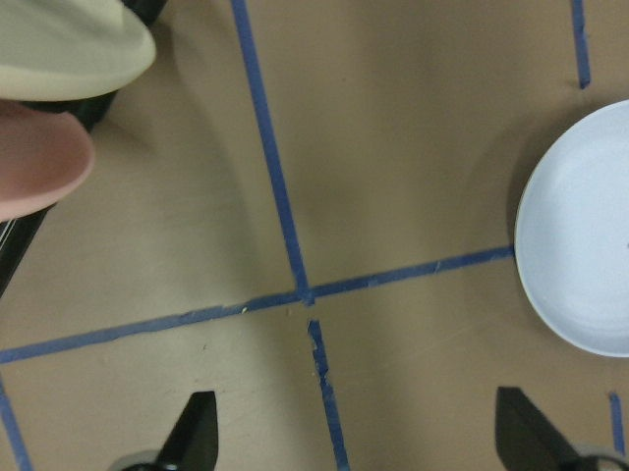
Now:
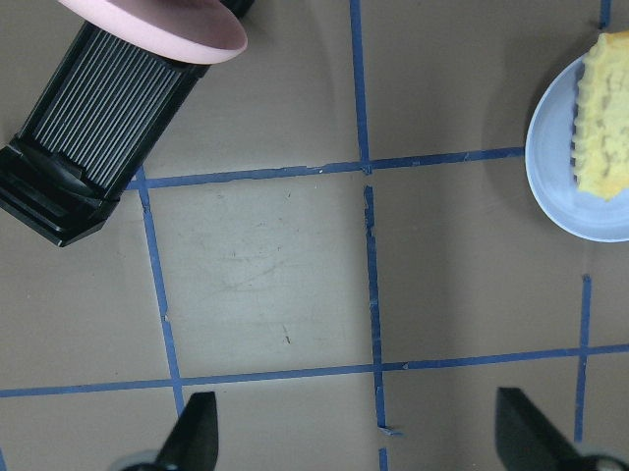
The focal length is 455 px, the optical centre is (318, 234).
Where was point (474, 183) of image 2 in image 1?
[453, 299]
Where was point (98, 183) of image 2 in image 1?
out of view
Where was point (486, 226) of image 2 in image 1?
[476, 351]
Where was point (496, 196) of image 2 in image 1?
[485, 312]
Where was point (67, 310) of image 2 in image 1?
out of view
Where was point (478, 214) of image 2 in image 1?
[464, 337]
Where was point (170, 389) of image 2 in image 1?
out of view
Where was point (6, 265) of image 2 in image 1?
out of view
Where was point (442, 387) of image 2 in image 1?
out of view
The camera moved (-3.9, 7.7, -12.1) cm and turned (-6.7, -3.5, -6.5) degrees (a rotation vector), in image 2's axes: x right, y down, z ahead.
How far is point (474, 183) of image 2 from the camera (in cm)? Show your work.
Same point in image 1: (453, 299)
Lens distortion: small
Without the rotation = (453, 299) rotated by (6.7, 3.5, 6.5) degrees = (477, 263)
Shift in y = 263 - 183 = 80 px
Pixels from centre = 263 - 234 = 29 px
Depth = (focal length * move down - pixels from centre * move ahead) / shift = (455 * 7.7 - 29 * (-12.1)) / 80 = (3503.5 - (-350.9)) / 80 = 3854.4 / 80 = 48.2 cm
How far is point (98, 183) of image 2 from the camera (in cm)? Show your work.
Same point in image 1: out of view, so can't triangulate
Estimated depth ≈ 45.4 cm
